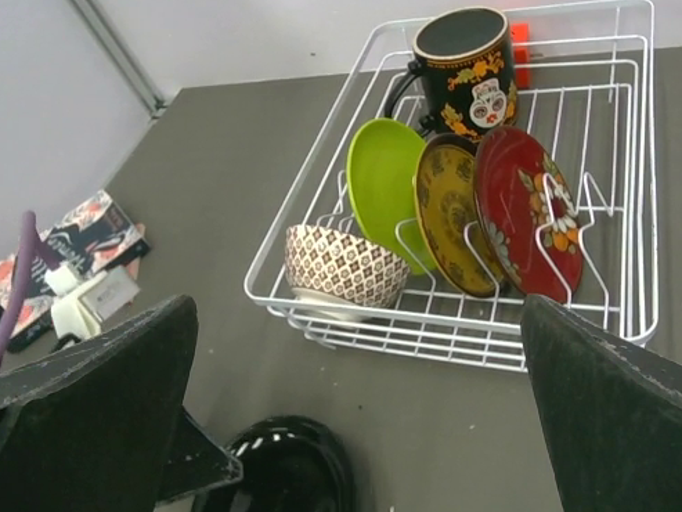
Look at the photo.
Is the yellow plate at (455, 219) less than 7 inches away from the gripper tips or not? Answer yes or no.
no
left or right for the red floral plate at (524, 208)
right
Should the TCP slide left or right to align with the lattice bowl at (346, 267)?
left
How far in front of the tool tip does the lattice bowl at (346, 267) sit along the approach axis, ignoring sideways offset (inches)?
6.8
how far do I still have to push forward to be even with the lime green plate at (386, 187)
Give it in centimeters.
27.0
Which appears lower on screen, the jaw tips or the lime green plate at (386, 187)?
the jaw tips
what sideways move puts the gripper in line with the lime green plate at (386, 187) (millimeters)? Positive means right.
+18
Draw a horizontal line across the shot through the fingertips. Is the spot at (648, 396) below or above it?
below
